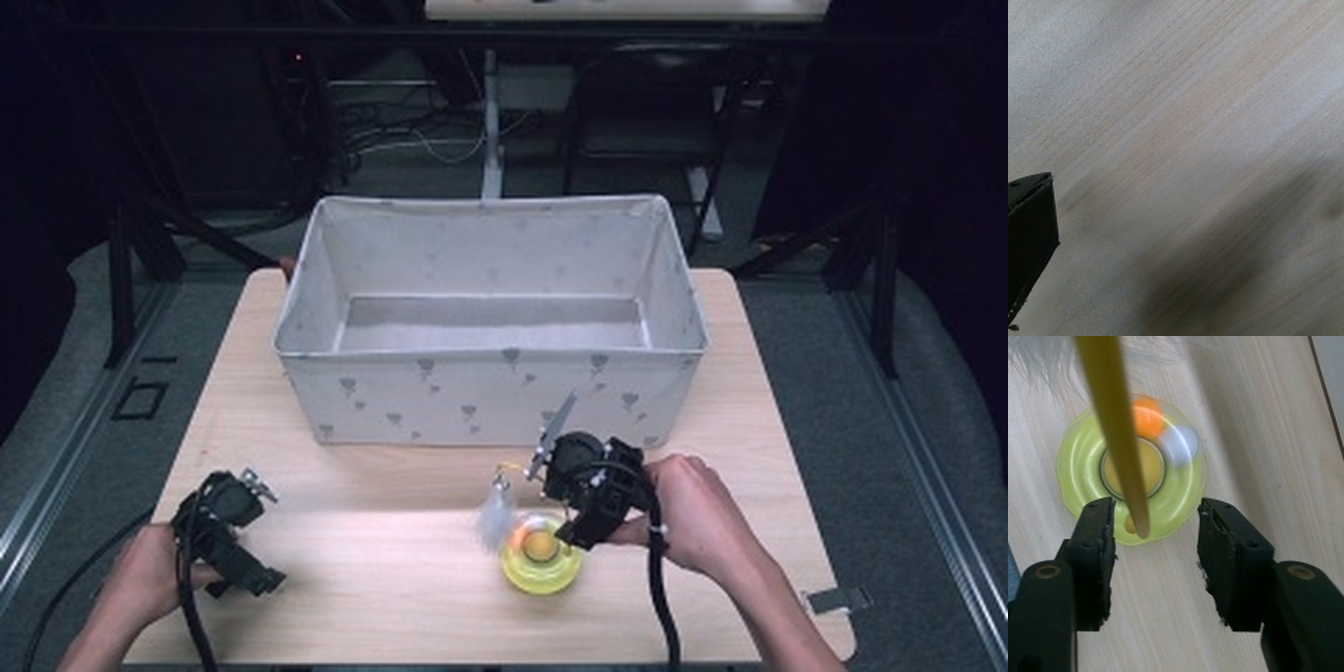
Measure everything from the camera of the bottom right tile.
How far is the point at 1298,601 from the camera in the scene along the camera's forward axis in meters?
0.065

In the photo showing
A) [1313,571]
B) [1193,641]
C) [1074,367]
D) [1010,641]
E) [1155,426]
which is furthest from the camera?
[1193,641]

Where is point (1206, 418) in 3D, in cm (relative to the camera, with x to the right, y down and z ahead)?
(2.1, -6.3, 22.8)

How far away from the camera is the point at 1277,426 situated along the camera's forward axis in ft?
0.774

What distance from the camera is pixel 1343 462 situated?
24.5 centimetres

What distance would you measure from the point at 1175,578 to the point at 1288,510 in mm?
99

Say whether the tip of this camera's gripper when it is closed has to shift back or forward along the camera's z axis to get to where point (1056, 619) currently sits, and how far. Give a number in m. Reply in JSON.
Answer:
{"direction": "back", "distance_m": 0.058}

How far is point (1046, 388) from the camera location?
20.9cm

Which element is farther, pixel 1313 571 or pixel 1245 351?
pixel 1245 351

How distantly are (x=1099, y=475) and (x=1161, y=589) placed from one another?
107mm

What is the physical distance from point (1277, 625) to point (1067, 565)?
50mm

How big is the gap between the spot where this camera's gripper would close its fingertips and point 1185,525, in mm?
118

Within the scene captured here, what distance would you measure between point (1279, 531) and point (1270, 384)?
0.108m

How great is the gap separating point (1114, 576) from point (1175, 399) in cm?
13.7

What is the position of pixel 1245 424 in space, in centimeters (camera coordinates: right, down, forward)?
(5.0, -5.8, 23.2)

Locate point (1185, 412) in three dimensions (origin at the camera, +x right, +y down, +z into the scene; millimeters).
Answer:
(6, -67, 225)

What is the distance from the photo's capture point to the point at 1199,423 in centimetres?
22.7

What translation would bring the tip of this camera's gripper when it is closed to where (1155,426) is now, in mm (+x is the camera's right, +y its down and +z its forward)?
(-3, -48, 52)

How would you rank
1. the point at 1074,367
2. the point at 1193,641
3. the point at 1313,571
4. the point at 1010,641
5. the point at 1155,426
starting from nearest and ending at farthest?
the point at 1010,641 → the point at 1313,571 → the point at 1155,426 → the point at 1074,367 → the point at 1193,641

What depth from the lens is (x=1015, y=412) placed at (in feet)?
0.676

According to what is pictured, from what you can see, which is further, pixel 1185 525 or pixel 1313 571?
pixel 1185 525

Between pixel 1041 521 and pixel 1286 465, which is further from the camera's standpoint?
pixel 1286 465

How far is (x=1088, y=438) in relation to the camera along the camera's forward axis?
0.523ft

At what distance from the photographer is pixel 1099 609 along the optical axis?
0.255 ft

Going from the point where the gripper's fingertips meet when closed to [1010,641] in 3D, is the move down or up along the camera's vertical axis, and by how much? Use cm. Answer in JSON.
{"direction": "down", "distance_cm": 1.7}

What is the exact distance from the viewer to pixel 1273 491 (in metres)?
0.238

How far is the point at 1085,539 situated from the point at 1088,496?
0.092 meters
